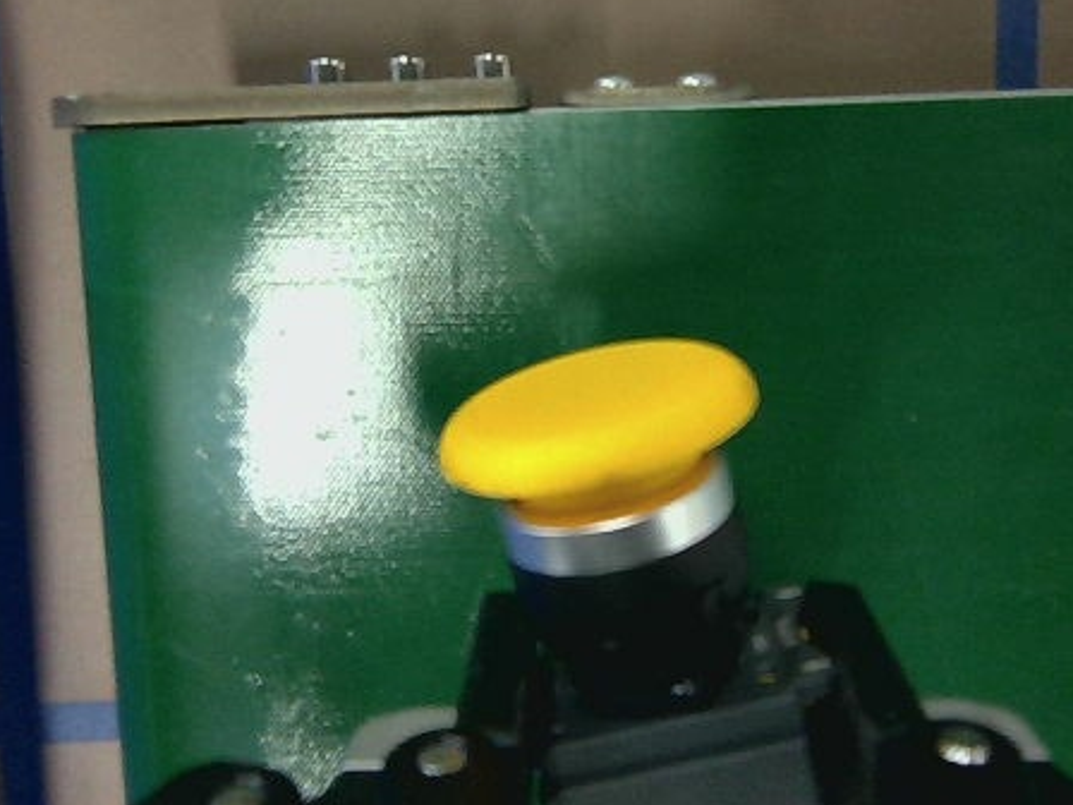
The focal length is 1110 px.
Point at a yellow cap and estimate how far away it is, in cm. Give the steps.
Position in the image: (590, 434)
Opposite edges: (445, 469), (757, 394)
Apparent size = sqrt((757 - 445)**2 + (469 - 394)**2) = 321 px
True size ~ 4.2 cm
Depth = focal length * true size / apparent size = 1110 * 4.2 / 321 = 14.5 cm
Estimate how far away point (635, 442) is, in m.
0.14
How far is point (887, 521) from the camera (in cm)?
19.7
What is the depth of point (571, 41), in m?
0.26
